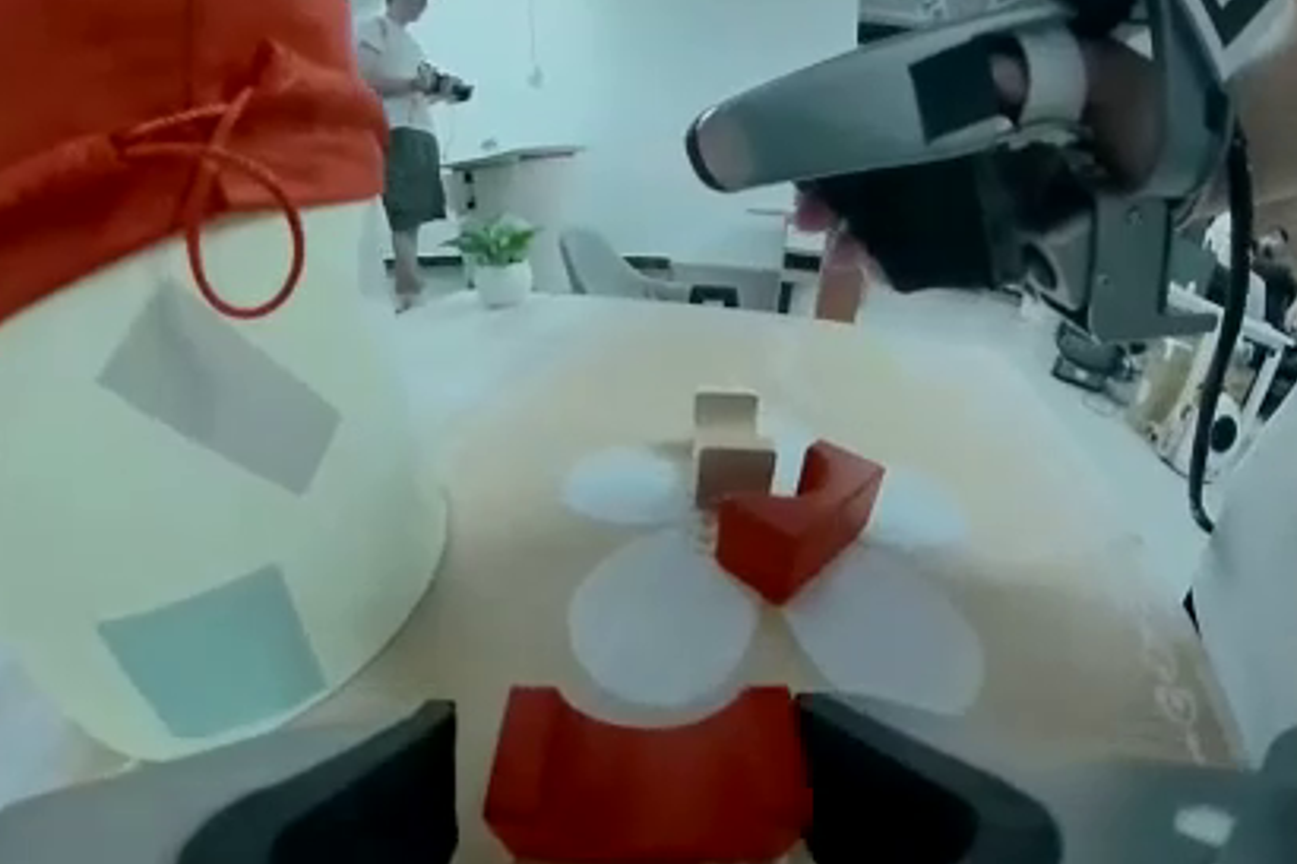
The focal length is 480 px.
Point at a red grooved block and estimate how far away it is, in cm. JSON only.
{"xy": [650, 776], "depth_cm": 8.9}
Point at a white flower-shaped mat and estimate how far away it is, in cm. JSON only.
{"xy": [656, 618], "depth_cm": 15.0}
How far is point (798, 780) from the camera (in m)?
0.091
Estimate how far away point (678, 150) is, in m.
2.599
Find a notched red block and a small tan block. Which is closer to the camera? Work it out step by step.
Notched red block: pixel (798, 517), depth ≈ 14.4 cm
Small tan block: pixel (732, 460), depth ≈ 18.1 cm
Compare the depths: 14.4 < 18.1
Answer: notched red block
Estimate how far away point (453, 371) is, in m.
0.334
